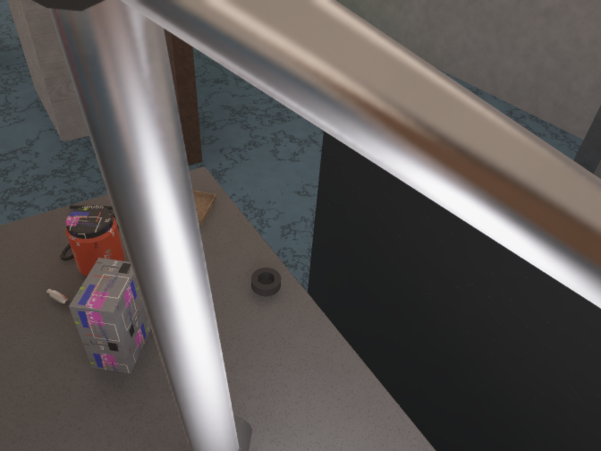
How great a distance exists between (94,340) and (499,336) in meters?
0.797

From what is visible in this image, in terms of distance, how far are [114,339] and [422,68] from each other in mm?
674

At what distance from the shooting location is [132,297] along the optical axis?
30.91 inches

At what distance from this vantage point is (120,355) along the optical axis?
2.593 feet

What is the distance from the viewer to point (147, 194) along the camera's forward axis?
0.308 meters

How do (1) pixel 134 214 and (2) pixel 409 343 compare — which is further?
(2) pixel 409 343

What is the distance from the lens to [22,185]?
7.775 feet

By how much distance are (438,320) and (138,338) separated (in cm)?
73.2

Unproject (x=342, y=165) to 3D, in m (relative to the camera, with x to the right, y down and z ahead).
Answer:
(0.116, -0.162, 1.391)

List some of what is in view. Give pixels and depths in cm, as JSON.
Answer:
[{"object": "plug", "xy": [58, 297], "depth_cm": 90.8}, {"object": "box", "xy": [111, 316], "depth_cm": 72.6}, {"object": "jar", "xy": [93, 236], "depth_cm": 90.0}]

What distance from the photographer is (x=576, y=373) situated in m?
0.938

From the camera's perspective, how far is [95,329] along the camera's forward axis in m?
0.753

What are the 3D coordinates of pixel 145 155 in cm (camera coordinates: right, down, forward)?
(-8.8, -4.0, 29.1)

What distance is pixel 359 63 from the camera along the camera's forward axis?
0.715 ft

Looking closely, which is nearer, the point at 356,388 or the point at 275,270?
the point at 356,388

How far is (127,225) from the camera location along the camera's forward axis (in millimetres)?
328

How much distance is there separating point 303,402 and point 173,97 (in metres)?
0.622

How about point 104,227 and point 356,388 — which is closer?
point 356,388
